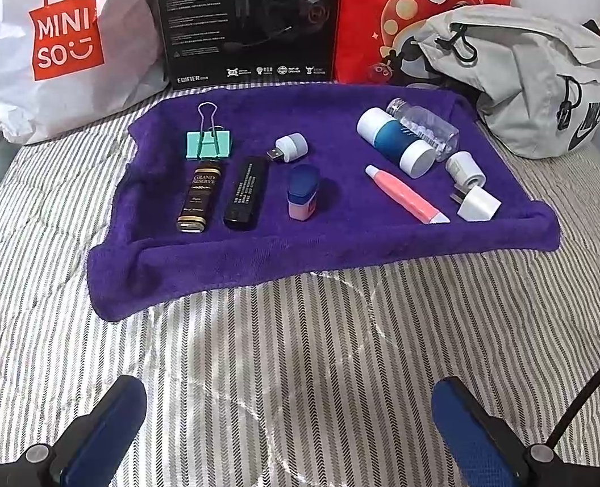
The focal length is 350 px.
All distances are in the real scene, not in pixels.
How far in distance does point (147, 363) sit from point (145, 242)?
0.081 meters

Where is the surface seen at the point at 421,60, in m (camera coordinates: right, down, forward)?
(0.156, -0.240, 0.388)

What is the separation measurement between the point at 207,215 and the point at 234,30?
0.835ft

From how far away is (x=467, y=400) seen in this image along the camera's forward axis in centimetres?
8.9

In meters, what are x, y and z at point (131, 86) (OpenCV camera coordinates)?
(-0.202, -0.197, 0.360)

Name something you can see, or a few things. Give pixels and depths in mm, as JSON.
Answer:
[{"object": "black stick", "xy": [246, 192], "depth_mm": 277}, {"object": "teal binder clip", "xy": [208, 138], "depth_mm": 311}, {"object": "purple towel", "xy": [323, 248], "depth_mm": 228}, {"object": "striped quilt", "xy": [295, 396], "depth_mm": 198}, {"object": "blue-lidded pink jar", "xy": [302, 192], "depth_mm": 249}, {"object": "small USB light", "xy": [292, 147], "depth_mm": 303}]

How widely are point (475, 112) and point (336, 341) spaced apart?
1.155 feet

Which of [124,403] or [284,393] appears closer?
[124,403]

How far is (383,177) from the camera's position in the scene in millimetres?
295

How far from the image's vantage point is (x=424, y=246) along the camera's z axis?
9.59 inches

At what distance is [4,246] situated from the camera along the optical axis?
0.260 meters

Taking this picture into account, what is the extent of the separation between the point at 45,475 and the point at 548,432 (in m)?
0.284

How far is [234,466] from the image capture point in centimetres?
16.9

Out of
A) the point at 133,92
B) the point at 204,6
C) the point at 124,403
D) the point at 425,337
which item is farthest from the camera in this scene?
the point at 133,92

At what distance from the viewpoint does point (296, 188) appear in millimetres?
252

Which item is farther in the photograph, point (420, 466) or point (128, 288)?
point (128, 288)

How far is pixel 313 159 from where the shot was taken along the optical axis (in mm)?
321

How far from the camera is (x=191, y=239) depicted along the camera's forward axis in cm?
25.9
